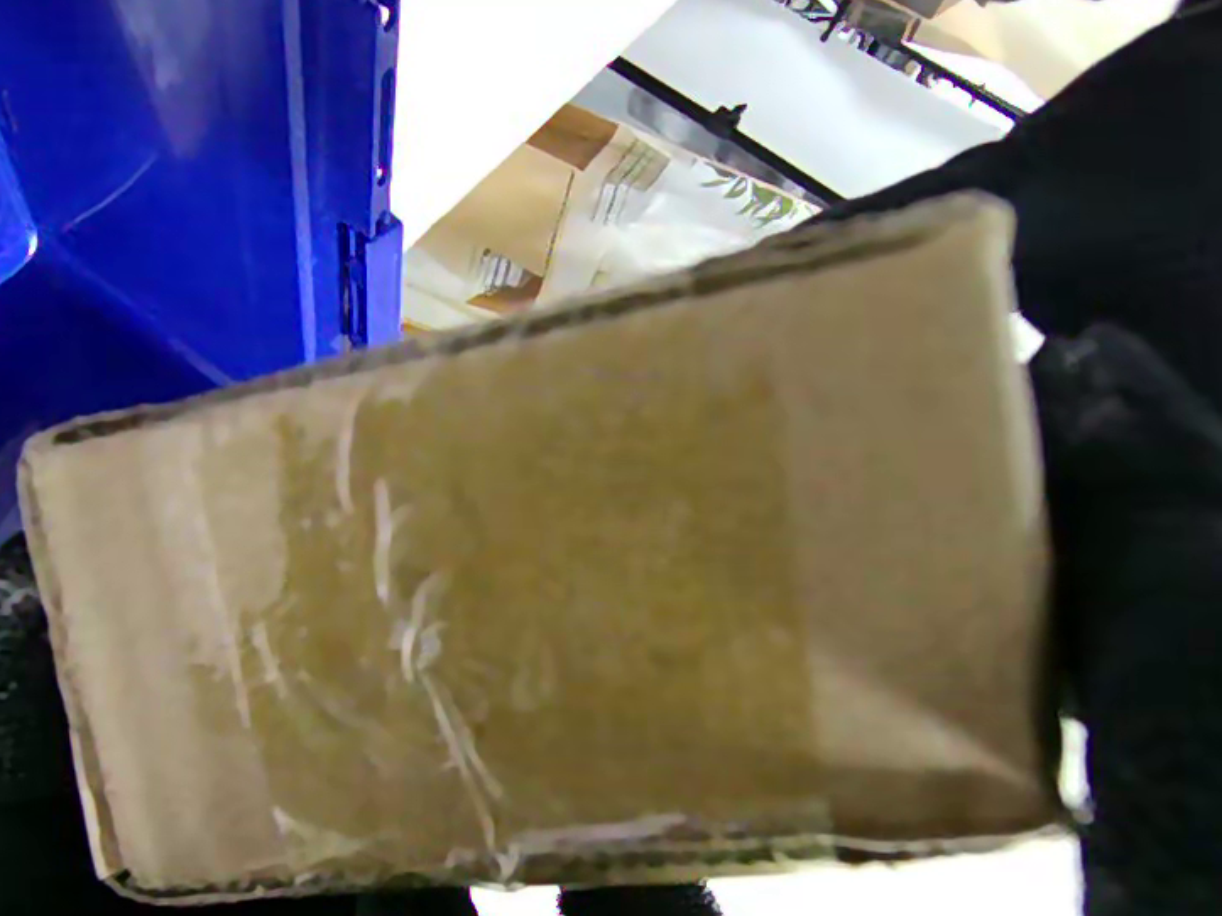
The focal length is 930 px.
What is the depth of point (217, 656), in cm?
8.6
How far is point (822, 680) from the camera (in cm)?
7.0
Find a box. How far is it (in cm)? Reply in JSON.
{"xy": [550, 597], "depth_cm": 7.5}
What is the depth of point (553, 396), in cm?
7.3
